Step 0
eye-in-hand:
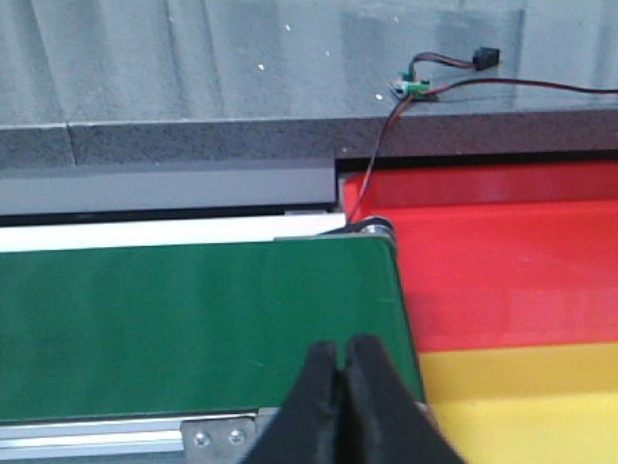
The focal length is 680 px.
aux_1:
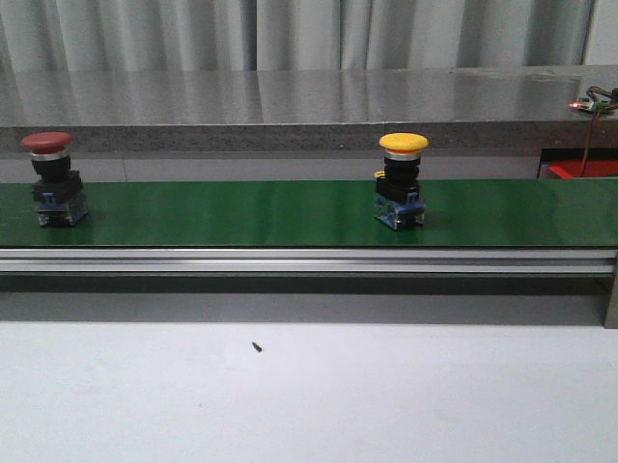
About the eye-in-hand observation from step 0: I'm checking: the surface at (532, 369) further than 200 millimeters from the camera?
yes
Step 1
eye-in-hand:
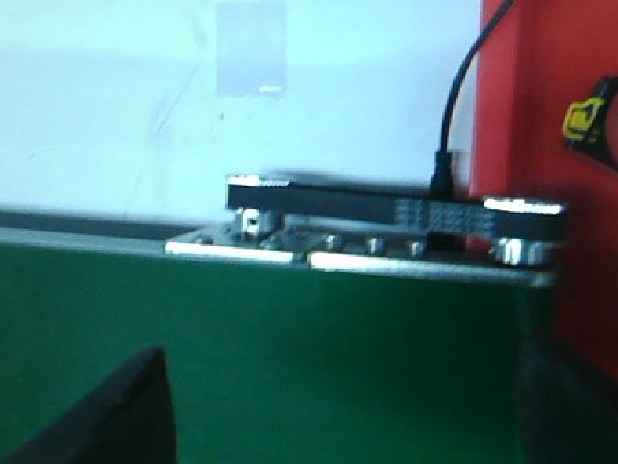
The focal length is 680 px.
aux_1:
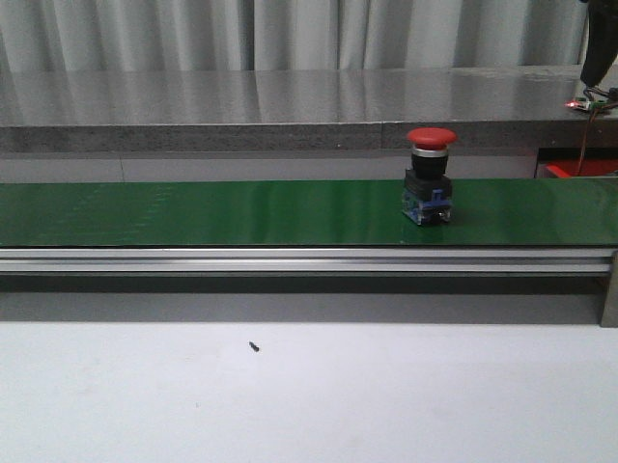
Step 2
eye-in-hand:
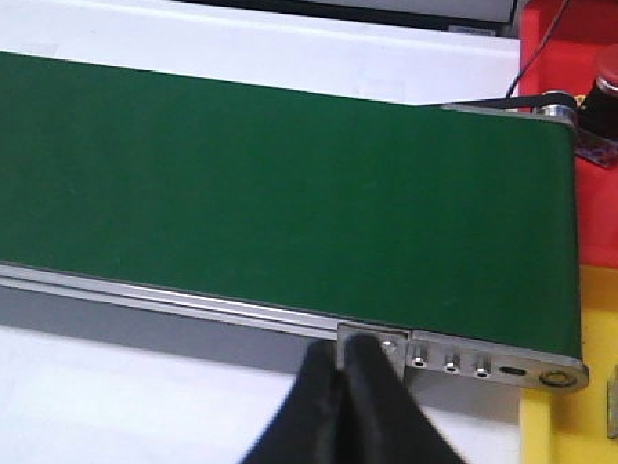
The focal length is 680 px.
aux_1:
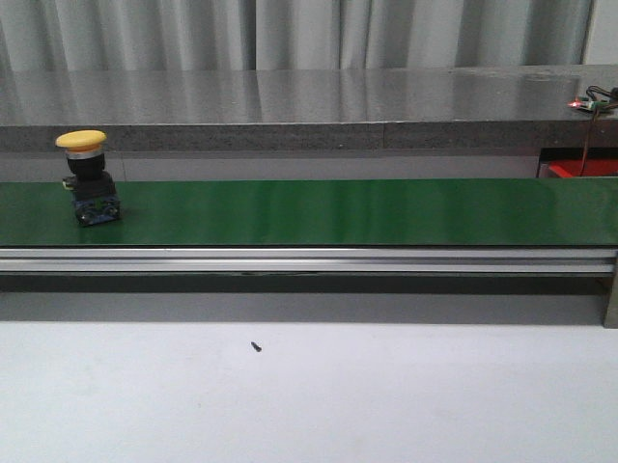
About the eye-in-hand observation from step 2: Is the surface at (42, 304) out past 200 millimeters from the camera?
yes
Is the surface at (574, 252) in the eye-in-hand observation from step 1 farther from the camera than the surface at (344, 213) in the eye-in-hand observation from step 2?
no
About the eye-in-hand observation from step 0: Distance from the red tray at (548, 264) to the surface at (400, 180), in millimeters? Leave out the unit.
147
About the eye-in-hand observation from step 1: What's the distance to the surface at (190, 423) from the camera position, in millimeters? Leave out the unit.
233
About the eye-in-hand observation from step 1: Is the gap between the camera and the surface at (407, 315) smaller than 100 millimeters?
no
